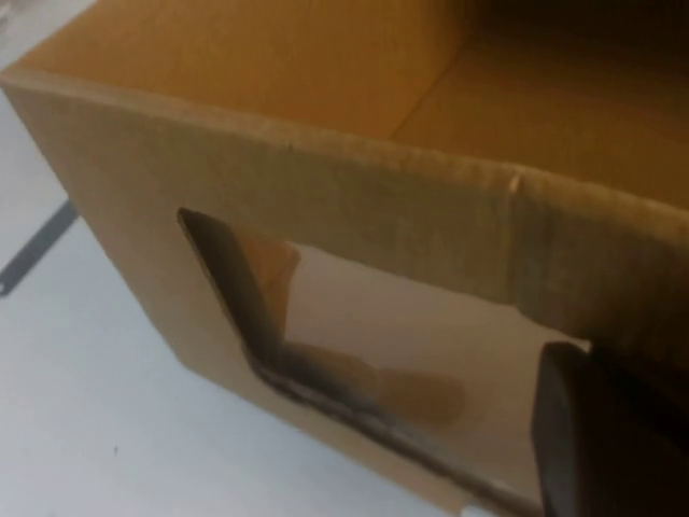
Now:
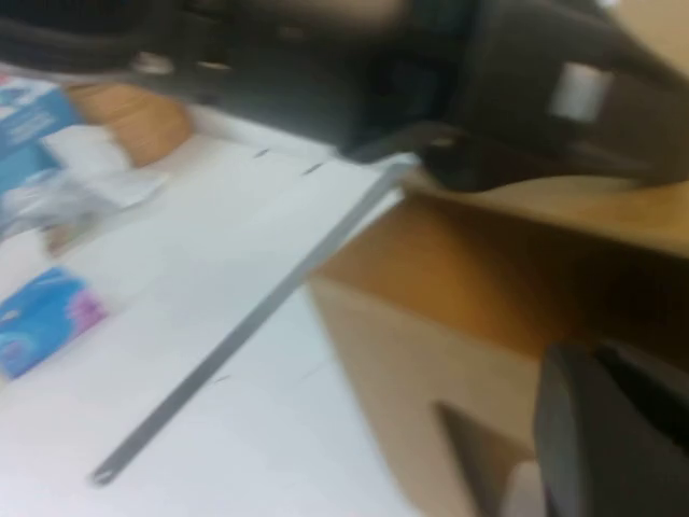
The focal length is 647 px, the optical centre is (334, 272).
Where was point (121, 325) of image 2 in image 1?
out of view
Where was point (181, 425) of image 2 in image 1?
[82, 235]
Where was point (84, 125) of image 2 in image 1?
out of view
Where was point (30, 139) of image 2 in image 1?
out of view
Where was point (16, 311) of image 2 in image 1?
out of view
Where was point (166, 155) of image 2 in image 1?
out of view
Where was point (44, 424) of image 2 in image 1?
out of view
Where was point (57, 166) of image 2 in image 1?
out of view
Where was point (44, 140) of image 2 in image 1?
out of view
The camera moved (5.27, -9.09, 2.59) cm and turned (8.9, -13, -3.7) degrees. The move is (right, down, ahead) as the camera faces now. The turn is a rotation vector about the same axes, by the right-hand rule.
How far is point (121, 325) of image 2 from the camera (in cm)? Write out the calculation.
In image 1: out of view, so can't triangulate
Estimated depth ≈ 79.0 cm
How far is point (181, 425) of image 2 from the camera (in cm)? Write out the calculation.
In image 1: (82, 235)
Lens distortion: small
Without the rotation = (82, 235) rotated by (-8.9, 13, 3.7) degrees = (239, 325)
Shift in y = 325 - 425 = -100 px
Pixels from centre = 325 - 272 = 53 px
Depth = (focal length · move down - pixels from centre · move ahead) / shift = (647 · (-9.09) - 53 · 2.59) / (-100) = (-5881.23 - 137.27) / (-100) = -6018.5 / (-100) = 60.2 cm
